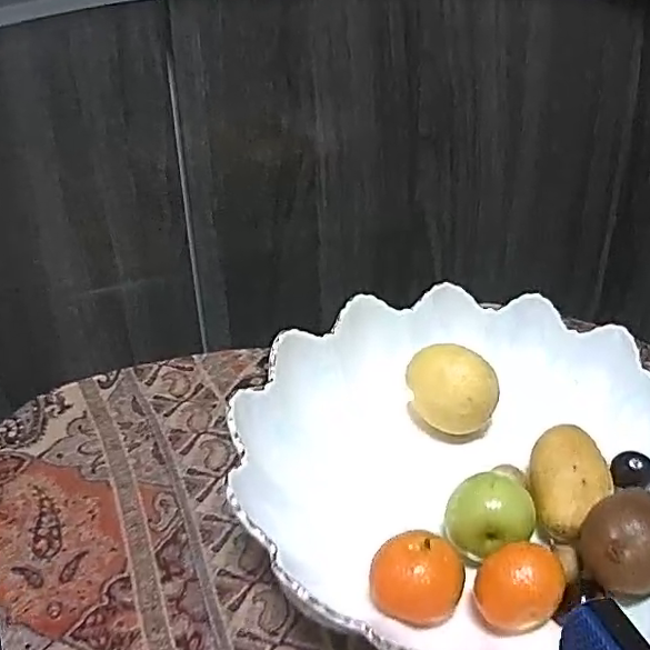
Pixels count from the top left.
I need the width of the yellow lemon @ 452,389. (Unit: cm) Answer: approx. 5.5 cm
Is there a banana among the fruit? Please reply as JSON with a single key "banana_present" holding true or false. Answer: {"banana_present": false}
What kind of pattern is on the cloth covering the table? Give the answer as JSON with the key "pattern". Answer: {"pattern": "paisley with striped bands"}
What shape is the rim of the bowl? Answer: The rim is wavy and scalloped, like a ring of petals.
